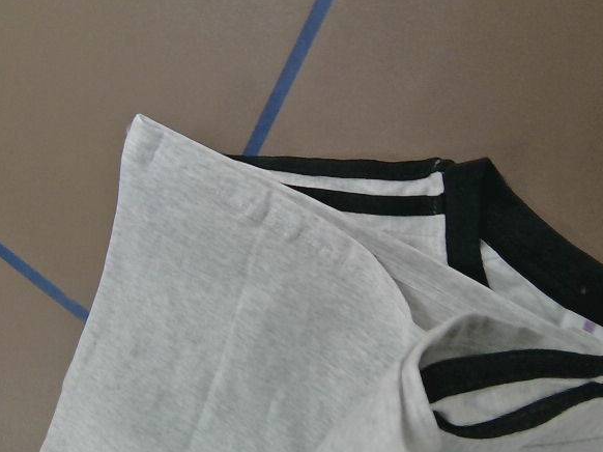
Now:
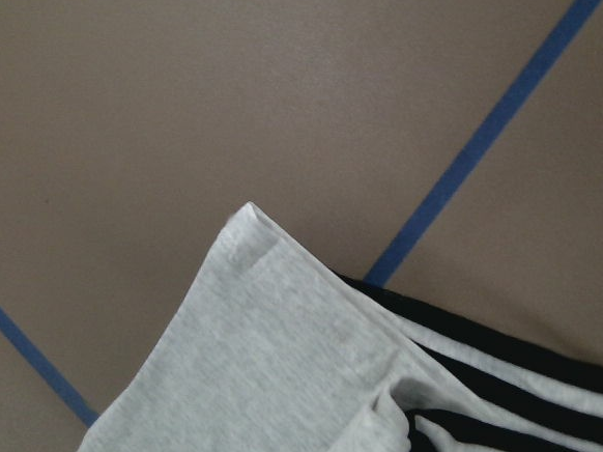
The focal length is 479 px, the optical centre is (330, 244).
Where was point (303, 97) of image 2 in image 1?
[166, 22]
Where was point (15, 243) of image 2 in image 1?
out of view
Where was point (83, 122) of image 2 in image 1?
[18, 77]
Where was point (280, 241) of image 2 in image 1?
[164, 134]
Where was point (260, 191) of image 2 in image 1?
[149, 102]
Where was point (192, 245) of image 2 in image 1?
[111, 154]
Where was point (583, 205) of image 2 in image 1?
[371, 64]
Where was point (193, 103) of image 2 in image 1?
[91, 43]
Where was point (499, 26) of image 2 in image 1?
out of view
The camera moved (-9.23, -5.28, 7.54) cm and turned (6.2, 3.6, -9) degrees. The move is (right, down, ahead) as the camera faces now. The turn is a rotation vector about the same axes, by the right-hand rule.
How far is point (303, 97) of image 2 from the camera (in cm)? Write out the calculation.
In image 1: (166, 22)
Lens distortion: small
Corrected for the turn = (166, 22) rotated by (-6.2, -3.6, 9) degrees = (172, 54)
Disparity in x = 172 - 303 = -131 px
Pixels from centre = 172 - 330 = -158 px
Depth = (focal length · move right - pixels from centre · move ahead) / disparity = (479 · (-9.23) - (-158) · 7.54) / (-131) = (-4421.17 - (-1191.32)) / (-131) = -3229.85 / (-131) = 24.7 cm
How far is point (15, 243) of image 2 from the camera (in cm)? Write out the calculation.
In image 1: out of view, so can't triangulate
Estimated depth ≈ 29.0 cm
